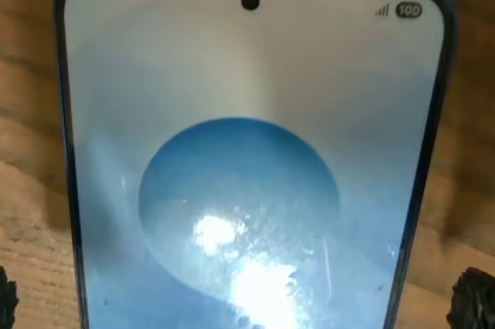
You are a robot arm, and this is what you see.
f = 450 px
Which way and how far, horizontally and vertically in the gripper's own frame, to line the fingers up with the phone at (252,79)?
right 4mm / up 43mm
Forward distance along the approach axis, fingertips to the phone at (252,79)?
12mm
